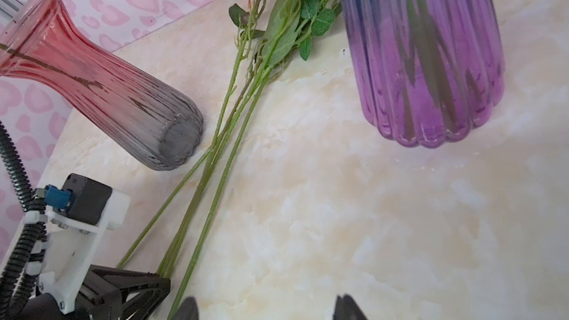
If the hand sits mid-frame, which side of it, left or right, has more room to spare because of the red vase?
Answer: Right
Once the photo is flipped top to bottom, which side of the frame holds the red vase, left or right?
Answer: Left
